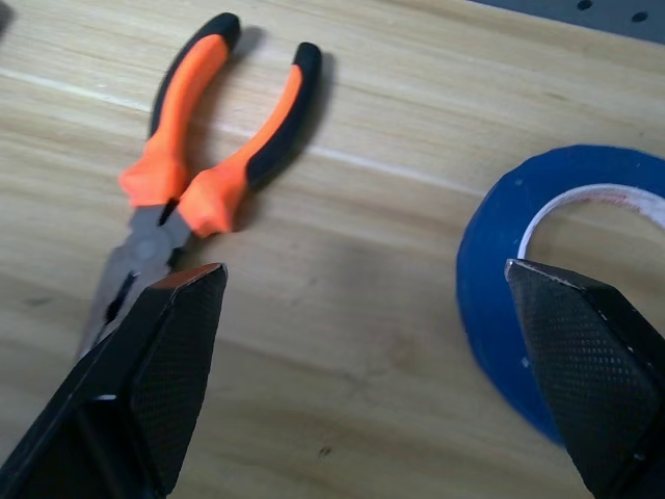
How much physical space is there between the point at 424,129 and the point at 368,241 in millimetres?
53

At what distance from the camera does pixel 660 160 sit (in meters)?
0.156

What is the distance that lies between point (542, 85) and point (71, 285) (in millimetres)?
198

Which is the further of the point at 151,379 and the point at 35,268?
the point at 35,268

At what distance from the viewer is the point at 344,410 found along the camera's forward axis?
13.1 cm

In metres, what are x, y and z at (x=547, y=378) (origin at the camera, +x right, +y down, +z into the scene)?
(0.045, 0.027, 0.083)

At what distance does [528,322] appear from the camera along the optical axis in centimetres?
9.2

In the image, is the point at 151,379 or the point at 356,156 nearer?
the point at 151,379

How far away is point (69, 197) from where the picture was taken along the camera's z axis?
5.85 inches

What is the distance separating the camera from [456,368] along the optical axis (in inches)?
5.35

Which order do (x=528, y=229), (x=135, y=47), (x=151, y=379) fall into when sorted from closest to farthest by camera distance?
1. (x=151, y=379)
2. (x=528, y=229)
3. (x=135, y=47)

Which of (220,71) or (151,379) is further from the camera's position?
(220,71)

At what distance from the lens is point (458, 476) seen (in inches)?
4.91

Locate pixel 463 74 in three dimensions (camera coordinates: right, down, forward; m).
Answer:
(0.058, -0.073, 0.171)

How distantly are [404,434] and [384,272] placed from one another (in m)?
0.053

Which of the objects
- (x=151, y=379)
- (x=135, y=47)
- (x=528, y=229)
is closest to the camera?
(x=151, y=379)

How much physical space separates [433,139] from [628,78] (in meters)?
0.092

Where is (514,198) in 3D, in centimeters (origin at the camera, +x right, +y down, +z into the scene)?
(7.0, -1.9, 15.1)

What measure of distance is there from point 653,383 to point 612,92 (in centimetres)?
15.9

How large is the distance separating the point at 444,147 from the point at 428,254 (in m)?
0.045

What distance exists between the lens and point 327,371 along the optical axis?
5.25 inches

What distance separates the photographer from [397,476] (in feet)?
0.410

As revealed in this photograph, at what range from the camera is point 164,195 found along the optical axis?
14.2 centimetres
